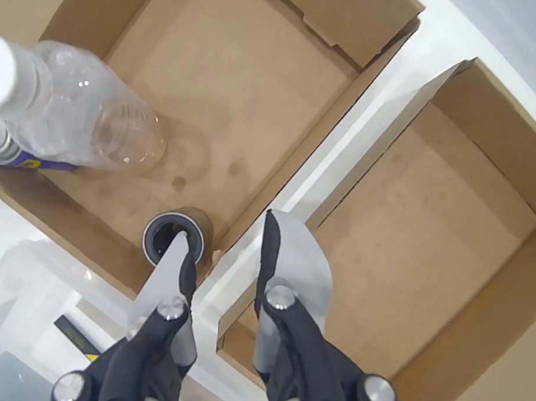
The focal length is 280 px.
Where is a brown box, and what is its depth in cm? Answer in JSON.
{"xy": [459, 240], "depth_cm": 28.7}
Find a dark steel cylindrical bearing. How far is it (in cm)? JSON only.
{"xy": [163, 227], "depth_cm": 22.6}
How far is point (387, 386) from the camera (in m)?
0.068
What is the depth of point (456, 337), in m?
0.288
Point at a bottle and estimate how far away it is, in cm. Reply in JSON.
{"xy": [59, 101], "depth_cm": 12.9}
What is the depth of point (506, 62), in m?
0.256
